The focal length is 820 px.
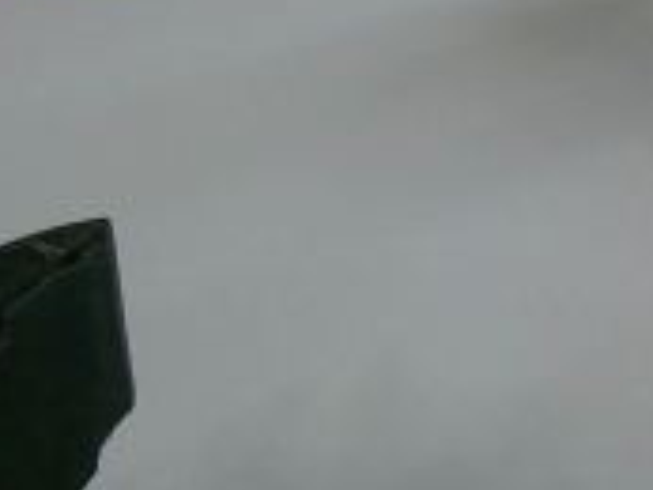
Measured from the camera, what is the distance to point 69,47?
33.0 centimetres

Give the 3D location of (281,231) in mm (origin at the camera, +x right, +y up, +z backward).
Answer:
(-13, 4, -256)

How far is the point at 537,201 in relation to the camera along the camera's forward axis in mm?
259

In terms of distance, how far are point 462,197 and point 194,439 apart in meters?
0.112

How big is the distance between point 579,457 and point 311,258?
9.7cm

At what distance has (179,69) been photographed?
1.040 ft

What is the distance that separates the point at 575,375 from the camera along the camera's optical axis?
21.4 cm

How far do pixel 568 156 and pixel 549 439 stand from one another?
11.0cm

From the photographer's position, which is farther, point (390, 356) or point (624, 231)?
point (624, 231)

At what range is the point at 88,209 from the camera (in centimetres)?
26.7

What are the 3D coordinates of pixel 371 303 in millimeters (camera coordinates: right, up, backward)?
(13, -17, -235)

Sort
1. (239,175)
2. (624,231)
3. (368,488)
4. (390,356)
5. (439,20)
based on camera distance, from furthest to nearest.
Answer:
(439,20) > (239,175) > (624,231) > (390,356) > (368,488)

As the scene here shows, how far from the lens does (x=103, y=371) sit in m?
0.089

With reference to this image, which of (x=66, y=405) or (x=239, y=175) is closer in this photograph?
(x=66, y=405)

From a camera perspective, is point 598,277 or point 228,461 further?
point 598,277

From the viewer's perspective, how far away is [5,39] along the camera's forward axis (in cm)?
33.4

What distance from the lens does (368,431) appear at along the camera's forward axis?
20.7 cm

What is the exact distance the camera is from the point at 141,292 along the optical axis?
24.3 centimetres

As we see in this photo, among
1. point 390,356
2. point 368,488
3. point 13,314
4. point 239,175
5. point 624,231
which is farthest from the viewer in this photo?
point 239,175

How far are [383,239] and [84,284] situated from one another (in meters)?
0.171

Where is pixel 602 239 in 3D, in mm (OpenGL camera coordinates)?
(86, 2, -246)

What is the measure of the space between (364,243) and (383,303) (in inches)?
0.95

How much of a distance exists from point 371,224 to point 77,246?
0.574ft
